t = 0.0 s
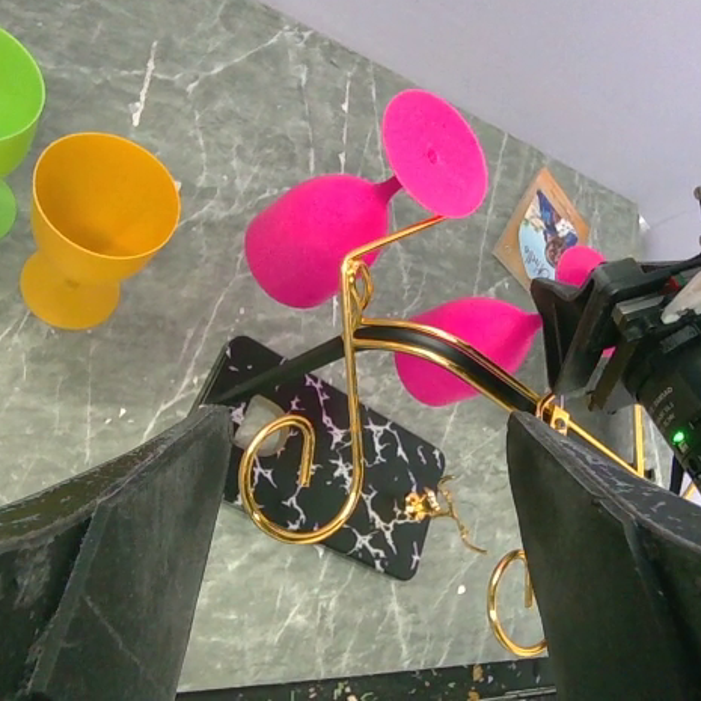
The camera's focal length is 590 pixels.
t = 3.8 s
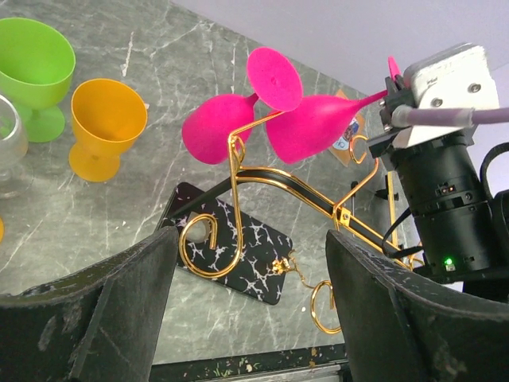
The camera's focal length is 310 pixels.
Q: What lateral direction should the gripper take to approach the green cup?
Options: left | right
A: left
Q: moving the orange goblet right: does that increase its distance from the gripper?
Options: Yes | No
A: No
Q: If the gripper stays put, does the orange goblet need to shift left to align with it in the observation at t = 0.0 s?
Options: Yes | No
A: No
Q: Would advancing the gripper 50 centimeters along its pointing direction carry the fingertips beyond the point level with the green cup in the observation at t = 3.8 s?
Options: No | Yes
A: Yes
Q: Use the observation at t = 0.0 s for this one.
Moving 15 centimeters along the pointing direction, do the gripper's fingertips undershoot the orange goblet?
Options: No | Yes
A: Yes
